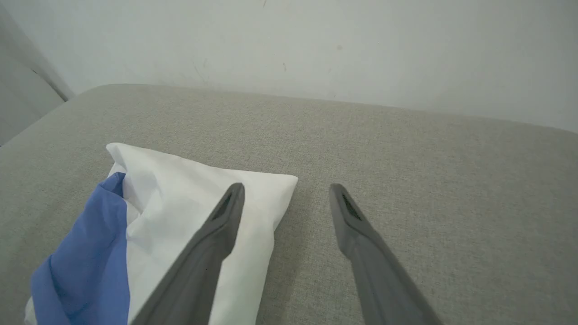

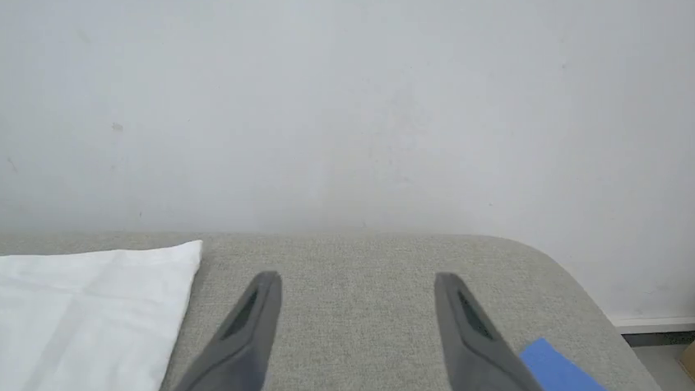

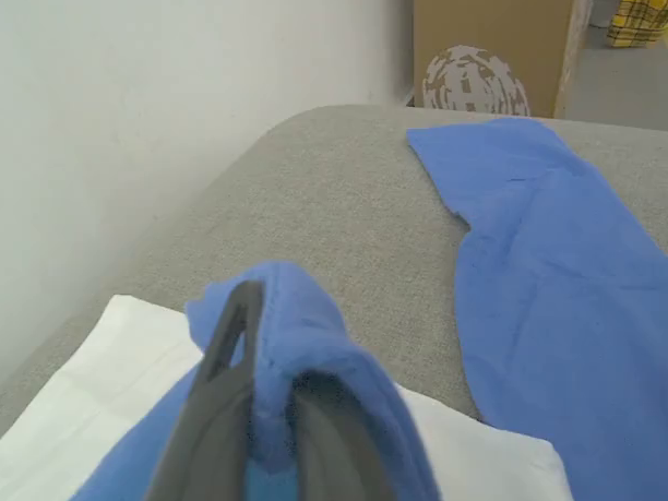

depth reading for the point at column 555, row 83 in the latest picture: 88.8 centimetres
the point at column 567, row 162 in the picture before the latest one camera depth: 50.1 centimetres
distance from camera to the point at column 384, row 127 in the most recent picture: 49.1 centimetres
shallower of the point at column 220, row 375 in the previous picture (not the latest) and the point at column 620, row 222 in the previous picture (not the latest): The point at column 220, row 375 in the previous picture (not the latest)
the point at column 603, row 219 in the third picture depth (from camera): 34.6 centimetres
